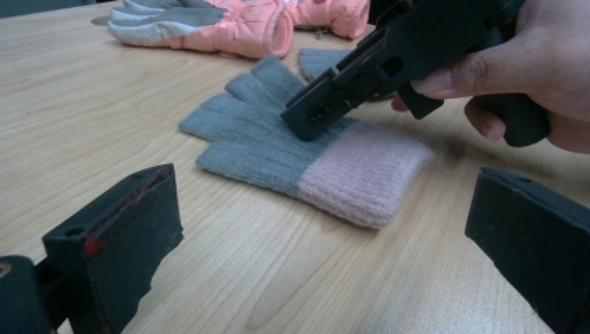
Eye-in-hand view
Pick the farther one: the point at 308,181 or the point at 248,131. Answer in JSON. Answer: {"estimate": "point at 248,131"}
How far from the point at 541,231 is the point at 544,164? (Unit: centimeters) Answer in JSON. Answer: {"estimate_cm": 19.2}
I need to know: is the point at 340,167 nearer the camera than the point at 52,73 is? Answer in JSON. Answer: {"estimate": true}
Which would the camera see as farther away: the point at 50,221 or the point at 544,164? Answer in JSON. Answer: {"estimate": "point at 544,164"}
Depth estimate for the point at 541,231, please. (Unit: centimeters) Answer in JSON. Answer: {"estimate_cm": 6.8}
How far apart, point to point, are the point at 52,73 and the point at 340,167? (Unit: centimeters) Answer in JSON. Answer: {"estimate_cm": 27.4}
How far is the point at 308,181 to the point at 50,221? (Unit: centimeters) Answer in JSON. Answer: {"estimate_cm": 13.1}
